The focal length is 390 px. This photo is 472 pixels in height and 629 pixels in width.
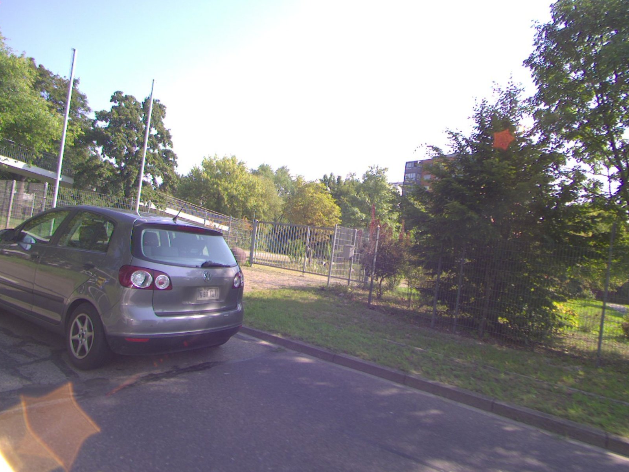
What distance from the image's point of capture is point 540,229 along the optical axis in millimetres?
7198

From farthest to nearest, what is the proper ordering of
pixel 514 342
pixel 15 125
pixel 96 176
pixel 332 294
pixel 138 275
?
pixel 96 176
pixel 15 125
pixel 332 294
pixel 514 342
pixel 138 275

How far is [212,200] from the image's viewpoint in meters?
51.3

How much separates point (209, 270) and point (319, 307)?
514 centimetres

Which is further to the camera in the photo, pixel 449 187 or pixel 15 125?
pixel 15 125

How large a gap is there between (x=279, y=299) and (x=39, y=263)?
550 centimetres

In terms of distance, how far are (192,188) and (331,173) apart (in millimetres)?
18950

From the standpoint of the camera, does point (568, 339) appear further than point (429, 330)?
Yes

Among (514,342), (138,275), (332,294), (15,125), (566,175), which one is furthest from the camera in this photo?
(15,125)

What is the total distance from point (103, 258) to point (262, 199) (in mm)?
52981

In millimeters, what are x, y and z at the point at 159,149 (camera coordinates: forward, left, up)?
(36140, 13868, 7467)

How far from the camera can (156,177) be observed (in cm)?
3793

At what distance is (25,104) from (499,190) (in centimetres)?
2594

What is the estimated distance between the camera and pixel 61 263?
4192mm

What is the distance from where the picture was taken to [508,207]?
22.5 ft

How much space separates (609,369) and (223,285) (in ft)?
22.2

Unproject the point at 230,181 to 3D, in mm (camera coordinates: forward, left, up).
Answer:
(51668, 10800, 6820)

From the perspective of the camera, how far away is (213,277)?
12.4 feet

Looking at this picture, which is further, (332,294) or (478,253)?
(332,294)

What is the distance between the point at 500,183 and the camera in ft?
22.5

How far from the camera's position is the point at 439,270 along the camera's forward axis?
341 inches

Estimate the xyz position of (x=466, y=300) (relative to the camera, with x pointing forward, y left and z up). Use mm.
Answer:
(8307, -3357, -1364)

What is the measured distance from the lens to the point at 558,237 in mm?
7562
